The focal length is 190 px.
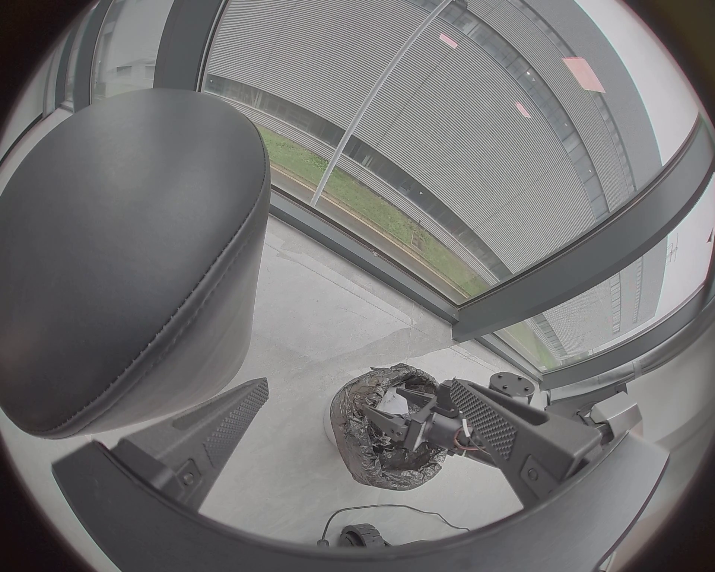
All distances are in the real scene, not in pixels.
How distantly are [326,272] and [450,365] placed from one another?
2.091ft

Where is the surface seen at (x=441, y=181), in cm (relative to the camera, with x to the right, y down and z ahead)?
(24.6, -31.3, 49.6)

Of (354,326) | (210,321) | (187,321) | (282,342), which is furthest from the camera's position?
(354,326)

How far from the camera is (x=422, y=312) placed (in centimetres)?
78.5

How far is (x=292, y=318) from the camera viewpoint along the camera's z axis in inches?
19.96

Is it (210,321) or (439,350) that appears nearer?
(210,321)

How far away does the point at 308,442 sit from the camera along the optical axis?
0.386 m

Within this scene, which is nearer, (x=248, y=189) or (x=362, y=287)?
(x=248, y=189)

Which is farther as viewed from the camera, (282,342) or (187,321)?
(282,342)

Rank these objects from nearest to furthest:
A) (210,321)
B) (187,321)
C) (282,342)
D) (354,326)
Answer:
(187,321) < (210,321) < (282,342) < (354,326)

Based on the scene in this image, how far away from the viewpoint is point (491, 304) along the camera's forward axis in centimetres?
70.8

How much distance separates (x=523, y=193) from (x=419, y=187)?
0.325 meters

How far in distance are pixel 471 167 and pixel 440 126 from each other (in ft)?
0.476

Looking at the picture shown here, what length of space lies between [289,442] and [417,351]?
1.684 ft

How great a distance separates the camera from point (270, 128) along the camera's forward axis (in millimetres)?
447

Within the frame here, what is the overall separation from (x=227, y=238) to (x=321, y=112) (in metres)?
0.553

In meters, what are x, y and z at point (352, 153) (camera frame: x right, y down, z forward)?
(-0.015, -0.389, 0.490)

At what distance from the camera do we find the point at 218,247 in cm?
7.6

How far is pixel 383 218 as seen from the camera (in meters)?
0.659

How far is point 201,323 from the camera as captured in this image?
0.075 metres

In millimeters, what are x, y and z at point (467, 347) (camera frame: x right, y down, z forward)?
(540, 296, 852)

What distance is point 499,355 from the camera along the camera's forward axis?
988mm

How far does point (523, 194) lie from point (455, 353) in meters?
0.681
